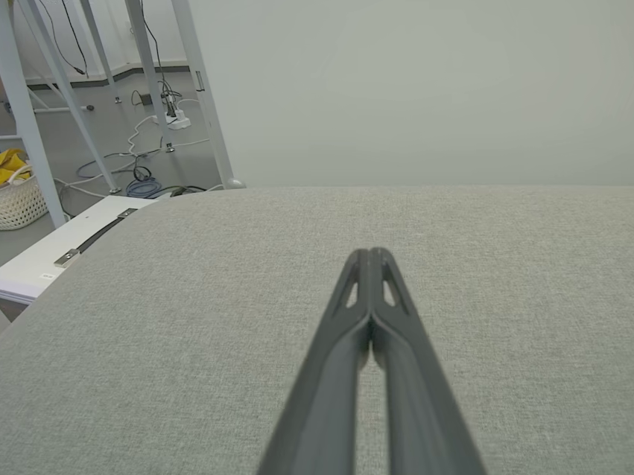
For point 103,452 and point 36,159, which is farther from the camera? Tell me briefly.
=> Measured from the camera, the farther of point 103,452 and point 36,159 is point 36,159.
depth of point 191,435
Roughly is fine. Tell me briefly.
=> Looking through the camera, point 191,435 is about 23 centimeters away.
Let me know the depth of point 128,57. Roughly is fine. Tell me briefly.
=> The estimated depth of point 128,57 from the camera is 275 centimeters.
What's the distance to point 498,47 from the camera position? Roughly is fine. Tell me briefly.
=> Point 498,47 lies at roughly 53 centimeters from the camera.
